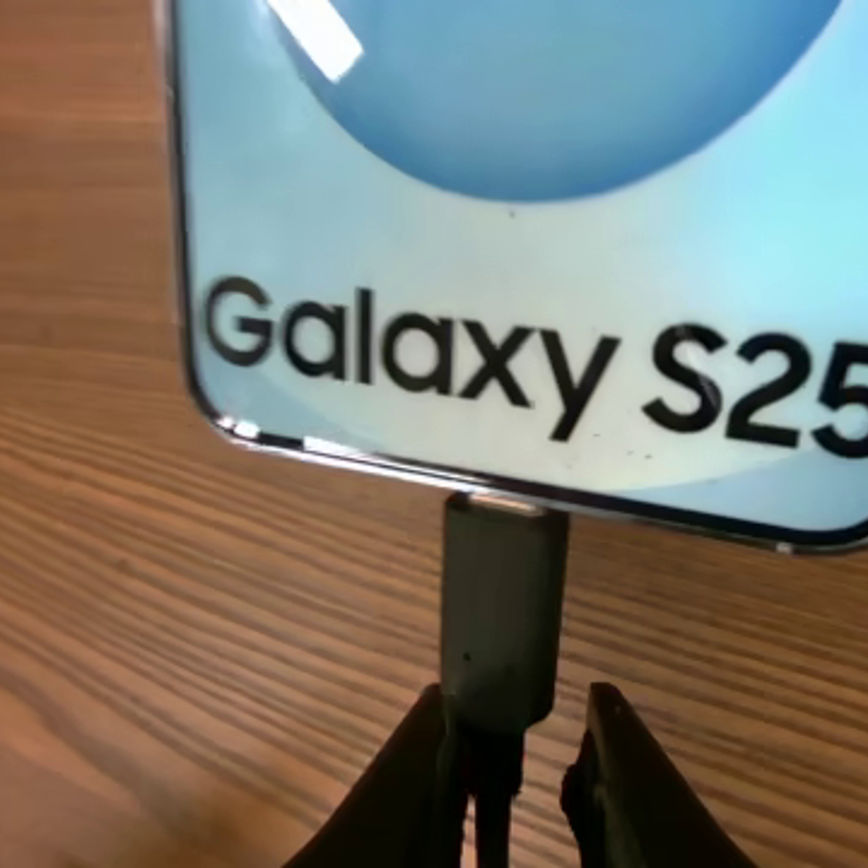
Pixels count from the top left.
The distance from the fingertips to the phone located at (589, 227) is 61 millimetres.
